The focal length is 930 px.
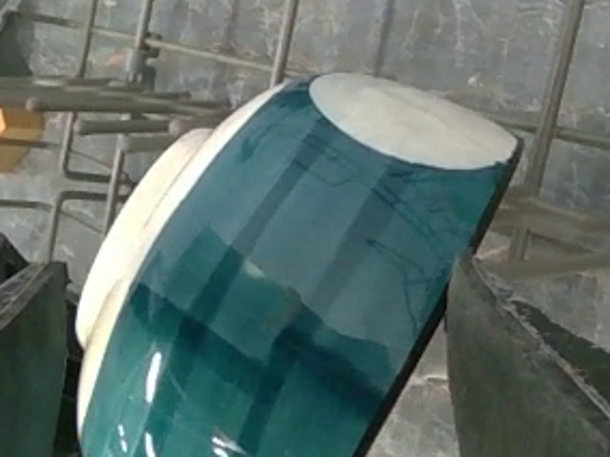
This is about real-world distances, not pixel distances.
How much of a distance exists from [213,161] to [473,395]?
56 millimetres

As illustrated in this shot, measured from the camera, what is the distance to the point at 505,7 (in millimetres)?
297

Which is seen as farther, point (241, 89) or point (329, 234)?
point (241, 89)

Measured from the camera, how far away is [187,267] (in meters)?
0.142

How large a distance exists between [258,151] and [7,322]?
0.169 feet

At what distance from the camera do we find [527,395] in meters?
0.103

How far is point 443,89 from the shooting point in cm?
31.6

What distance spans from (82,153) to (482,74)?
0.252m

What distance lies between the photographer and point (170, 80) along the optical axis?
1.405 feet

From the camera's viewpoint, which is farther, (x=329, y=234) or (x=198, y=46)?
(x=198, y=46)

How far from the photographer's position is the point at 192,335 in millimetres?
141

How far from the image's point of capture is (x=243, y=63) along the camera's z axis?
386mm

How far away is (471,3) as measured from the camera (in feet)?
1.007

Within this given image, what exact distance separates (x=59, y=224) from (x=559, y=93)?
12.01 inches

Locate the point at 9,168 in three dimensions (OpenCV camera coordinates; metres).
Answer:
(-0.172, -0.035, 0.530)

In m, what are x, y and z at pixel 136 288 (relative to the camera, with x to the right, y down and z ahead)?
(-0.027, 0.010, 0.149)

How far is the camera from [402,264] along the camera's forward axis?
0.143 meters

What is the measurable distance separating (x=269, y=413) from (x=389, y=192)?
0.039 m

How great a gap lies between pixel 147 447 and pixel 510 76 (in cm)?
19.2

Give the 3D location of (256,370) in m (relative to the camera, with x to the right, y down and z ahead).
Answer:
(-0.007, 0.021, 0.139)
